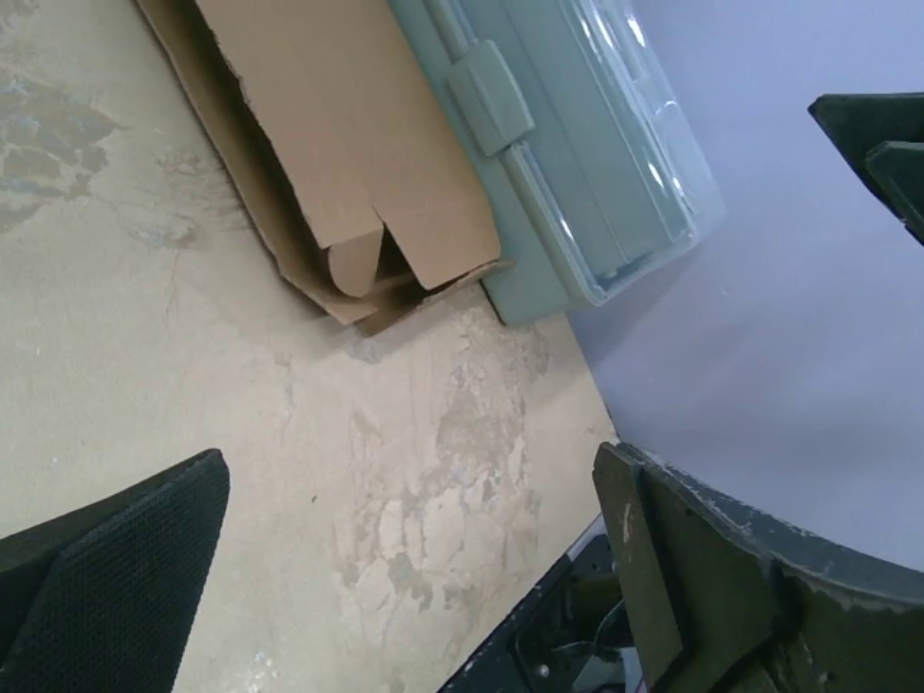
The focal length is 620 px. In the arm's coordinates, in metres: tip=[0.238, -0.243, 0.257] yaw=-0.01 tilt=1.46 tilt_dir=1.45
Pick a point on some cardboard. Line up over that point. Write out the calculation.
Cardboard: pixel (299, 72)
Spot straight below the gripper: (71, 596)
Offset right in the image ≈ 0.016 m
Offset up in the image ≈ 0.339 m
Image right, in the arm's axes = (cos(yaw), sin(yaw)) = (cos(-0.01), sin(-0.01)) = (1.000, -0.010)
Image up, in the arm's axes = (-sin(yaw), cos(yaw)) = (0.010, 1.000)
Move = offset right · image right + offset up · image up = 0.016 · (1.000, -0.010) + 0.339 · (0.010, 1.000) = (0.019, 0.339) m
Target = tip + move = (0.238, -0.243) + (0.019, 0.339) = (0.257, 0.096) m
Distance to move = √(0.019² + 0.339²) = 0.340 m
Lined up to begin with (within 0.02 m)? 0.340 ≥ 0.02, so no
